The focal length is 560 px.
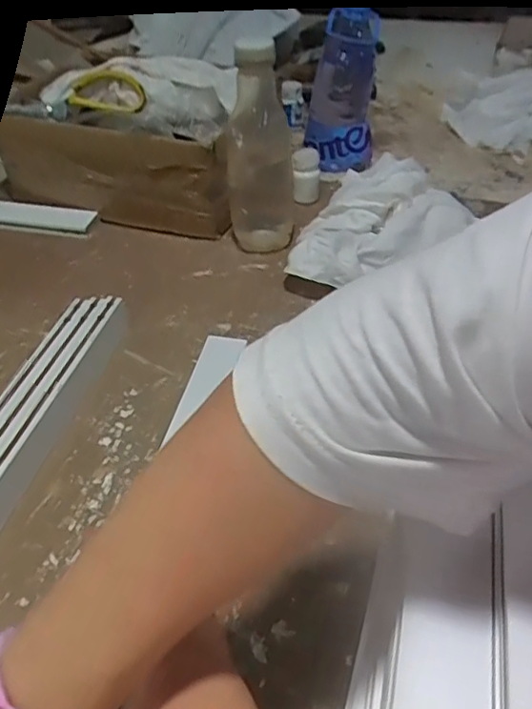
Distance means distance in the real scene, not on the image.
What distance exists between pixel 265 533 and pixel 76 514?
0.892 ft

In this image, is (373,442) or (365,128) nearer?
(373,442)

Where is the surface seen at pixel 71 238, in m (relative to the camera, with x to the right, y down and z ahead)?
(-0.246, -0.147, 0.711)

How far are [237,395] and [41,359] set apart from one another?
1.204ft

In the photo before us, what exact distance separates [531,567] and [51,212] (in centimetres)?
70.5

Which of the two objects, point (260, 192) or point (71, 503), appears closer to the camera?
point (71, 503)

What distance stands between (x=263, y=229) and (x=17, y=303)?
0.29 metres

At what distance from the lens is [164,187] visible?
0.69 m

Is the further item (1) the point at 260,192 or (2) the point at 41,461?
(1) the point at 260,192

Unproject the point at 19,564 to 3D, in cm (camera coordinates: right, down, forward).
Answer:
(-18.3, 15.6, 41.7)

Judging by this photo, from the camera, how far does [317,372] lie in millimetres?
208

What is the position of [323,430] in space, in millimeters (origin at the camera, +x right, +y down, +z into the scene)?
(21, 28, 207)

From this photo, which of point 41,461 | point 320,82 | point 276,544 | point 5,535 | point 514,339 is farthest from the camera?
point 320,82

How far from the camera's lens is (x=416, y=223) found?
2.041 feet

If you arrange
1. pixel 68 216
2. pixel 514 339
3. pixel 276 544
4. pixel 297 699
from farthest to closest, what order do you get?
pixel 68 216, pixel 297 699, pixel 276 544, pixel 514 339

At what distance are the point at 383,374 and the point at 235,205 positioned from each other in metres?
0.52

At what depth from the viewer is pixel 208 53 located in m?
1.03

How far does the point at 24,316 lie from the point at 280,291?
0.929 ft

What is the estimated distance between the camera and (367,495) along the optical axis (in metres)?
0.22

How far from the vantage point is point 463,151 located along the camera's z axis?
0.84m

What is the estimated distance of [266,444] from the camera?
21.0 cm

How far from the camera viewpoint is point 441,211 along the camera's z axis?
2.022ft

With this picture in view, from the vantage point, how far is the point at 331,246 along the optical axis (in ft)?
1.97
